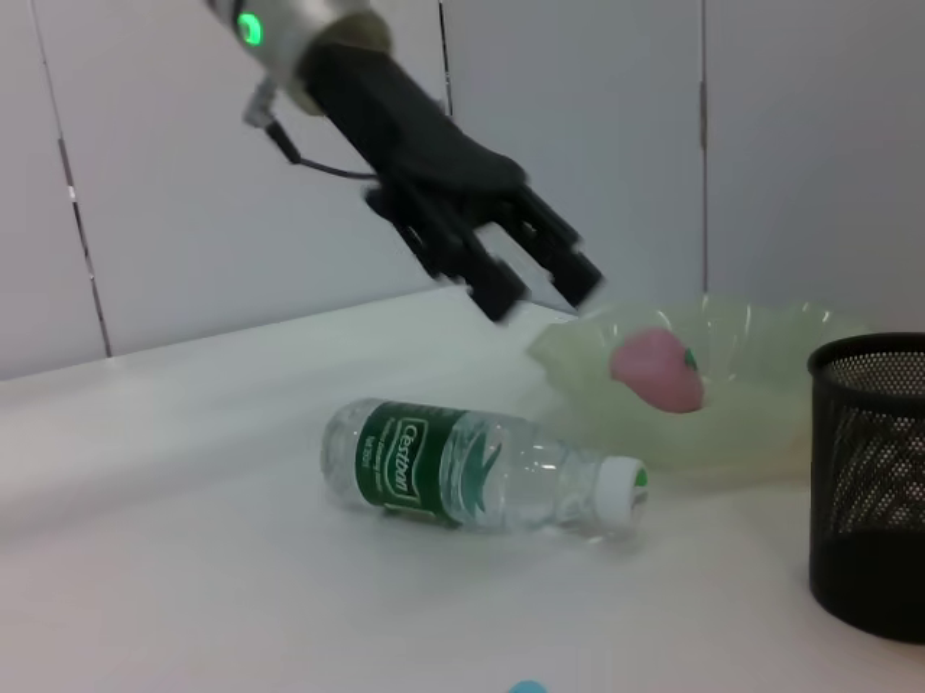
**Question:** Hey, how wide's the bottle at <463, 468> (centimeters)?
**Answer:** It's about 6.1 centimeters across.

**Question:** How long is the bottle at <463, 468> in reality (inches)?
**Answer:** Looks like 7.1 inches.

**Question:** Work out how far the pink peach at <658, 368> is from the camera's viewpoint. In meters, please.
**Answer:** That's 0.568 meters.

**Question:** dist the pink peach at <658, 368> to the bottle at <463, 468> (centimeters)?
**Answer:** I'd say 18.5 centimeters.

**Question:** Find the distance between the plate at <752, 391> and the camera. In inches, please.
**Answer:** It's roughly 24.3 inches from the lens.

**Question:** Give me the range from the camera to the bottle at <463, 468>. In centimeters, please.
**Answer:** Its depth is about 44.1 centimeters.

